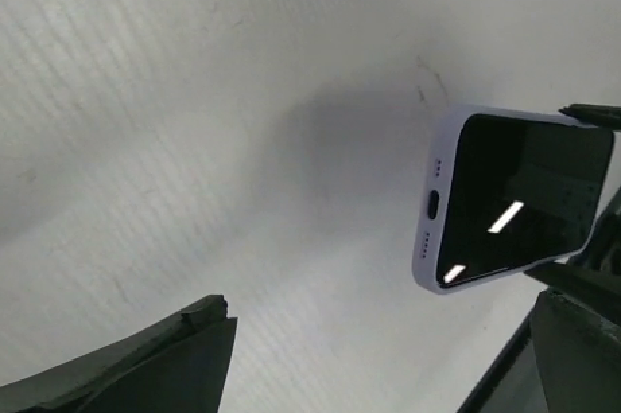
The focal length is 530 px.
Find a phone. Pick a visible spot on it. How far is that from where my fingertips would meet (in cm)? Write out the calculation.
Where the fingertips would meet: at (386, 307), depth ≈ 14.9 cm
Phone: at (515, 178), depth ≈ 22.7 cm
Ahead = object depth − fingertip depth = 22.7 − 14.9 = 7.8 cm
Right of the fingertips ≈ 5.5 cm
Down from the fingertips ≈ -4.6 cm
Distance = √(ahead² + right² + down²) = √(7.8² + 5.5² + (-4.6)²) = 10.6 cm
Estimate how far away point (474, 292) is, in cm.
37.3
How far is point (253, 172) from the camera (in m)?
0.22
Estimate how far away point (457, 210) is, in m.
0.20
